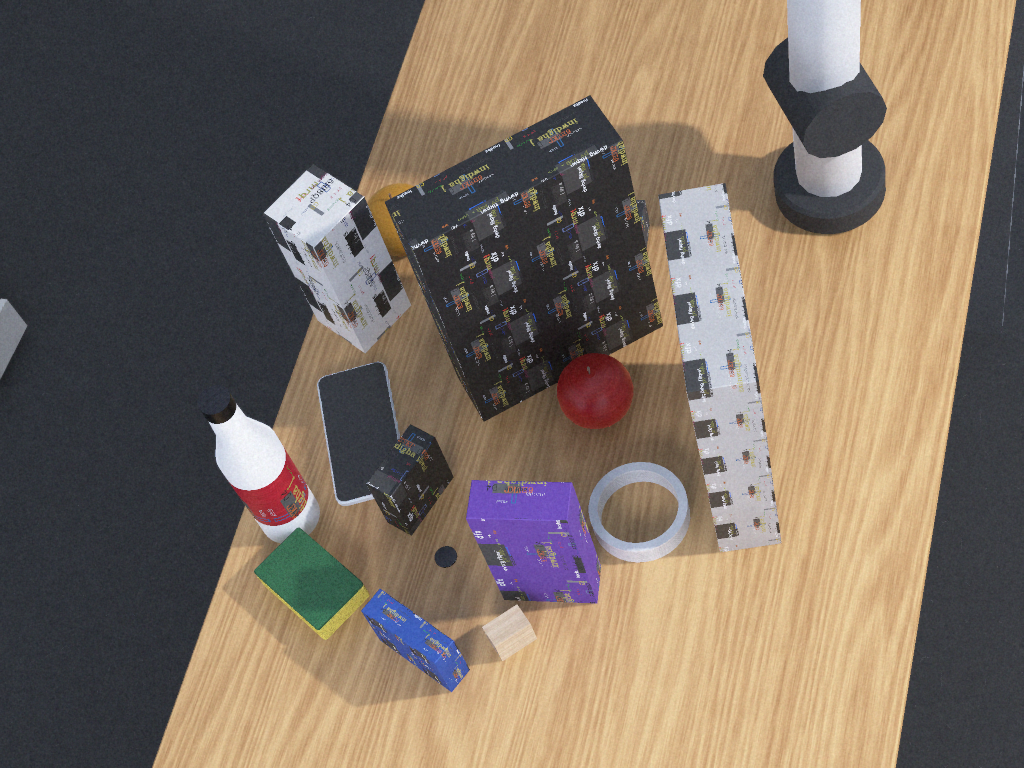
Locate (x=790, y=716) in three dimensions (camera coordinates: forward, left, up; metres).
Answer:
(1.568, -0.244, -0.291)

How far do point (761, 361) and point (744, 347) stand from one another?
13.39 inches

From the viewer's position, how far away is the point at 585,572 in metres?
1.598

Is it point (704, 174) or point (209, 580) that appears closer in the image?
point (704, 174)

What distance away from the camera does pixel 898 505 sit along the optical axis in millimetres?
1651

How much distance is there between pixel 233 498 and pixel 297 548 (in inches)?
42.50

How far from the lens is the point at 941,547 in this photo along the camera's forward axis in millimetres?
2508

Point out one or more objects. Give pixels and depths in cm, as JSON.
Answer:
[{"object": "block", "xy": [509, 632], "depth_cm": 162.0}]

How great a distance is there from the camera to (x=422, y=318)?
1.857 m

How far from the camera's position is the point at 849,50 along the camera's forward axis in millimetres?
1622

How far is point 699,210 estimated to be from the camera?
1496 mm

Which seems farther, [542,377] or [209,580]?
[209,580]

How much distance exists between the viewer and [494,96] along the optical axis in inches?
78.39

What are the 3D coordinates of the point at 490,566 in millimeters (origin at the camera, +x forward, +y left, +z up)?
(1612, 19, -164)

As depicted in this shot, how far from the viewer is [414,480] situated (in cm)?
168.5

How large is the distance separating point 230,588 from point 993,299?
1325mm

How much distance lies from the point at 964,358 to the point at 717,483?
1.219m

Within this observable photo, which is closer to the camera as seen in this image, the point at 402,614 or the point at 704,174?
the point at 402,614
